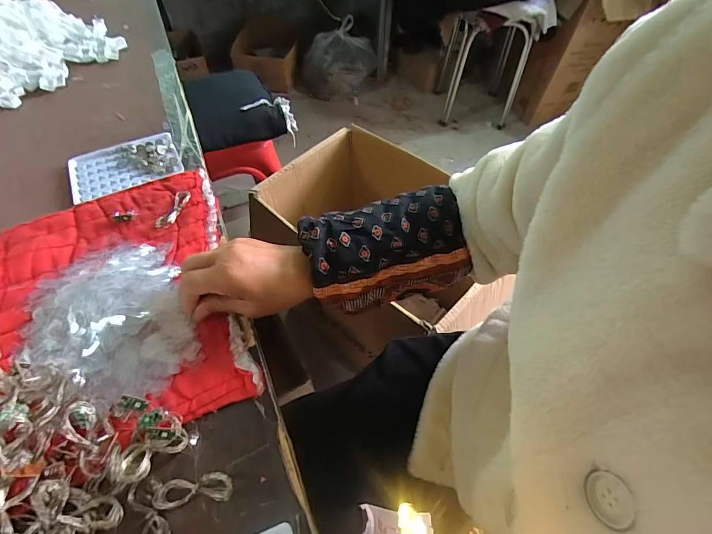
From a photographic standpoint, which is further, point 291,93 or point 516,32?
point 291,93

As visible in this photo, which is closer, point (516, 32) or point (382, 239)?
point (382, 239)

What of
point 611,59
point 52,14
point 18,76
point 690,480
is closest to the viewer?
point 690,480

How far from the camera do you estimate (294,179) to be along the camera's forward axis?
0.818m

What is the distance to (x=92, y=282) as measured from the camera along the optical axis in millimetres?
347

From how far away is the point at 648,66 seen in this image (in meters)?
0.183

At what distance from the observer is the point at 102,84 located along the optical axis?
59.9 cm

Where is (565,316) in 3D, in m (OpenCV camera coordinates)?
(0.113, 0.026, 0.194)

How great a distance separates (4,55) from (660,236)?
873 millimetres

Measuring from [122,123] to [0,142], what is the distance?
159mm

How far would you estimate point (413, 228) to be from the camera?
0.349 meters

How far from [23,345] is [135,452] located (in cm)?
16.0

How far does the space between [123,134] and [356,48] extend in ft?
5.082

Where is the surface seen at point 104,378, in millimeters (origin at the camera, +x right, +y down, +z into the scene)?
(-216, 96, 311)

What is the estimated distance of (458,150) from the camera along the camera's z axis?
5.438 feet

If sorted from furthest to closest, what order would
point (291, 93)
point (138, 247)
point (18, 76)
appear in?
point (291, 93) > point (18, 76) > point (138, 247)

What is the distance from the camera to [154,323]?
33.9 centimetres

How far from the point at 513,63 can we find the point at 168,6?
1.684 metres

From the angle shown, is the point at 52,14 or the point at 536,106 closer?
the point at 52,14

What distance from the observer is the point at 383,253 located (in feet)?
1.109

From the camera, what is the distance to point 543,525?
0.195 metres

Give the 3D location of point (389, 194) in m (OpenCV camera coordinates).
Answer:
(0.096, -0.205, 1.027)
